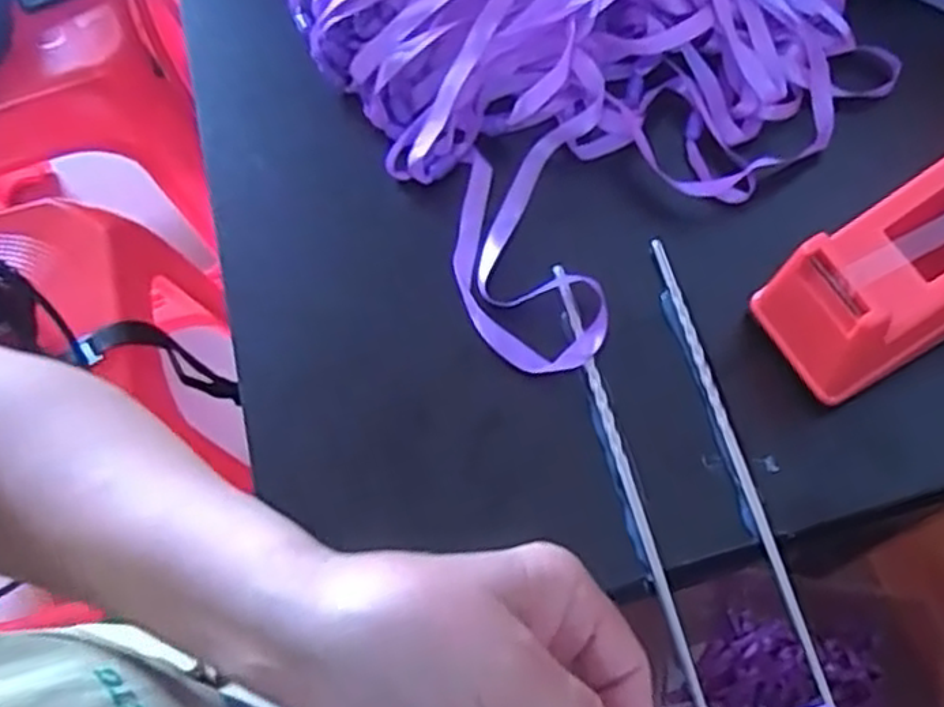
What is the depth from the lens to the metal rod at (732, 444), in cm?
37.4
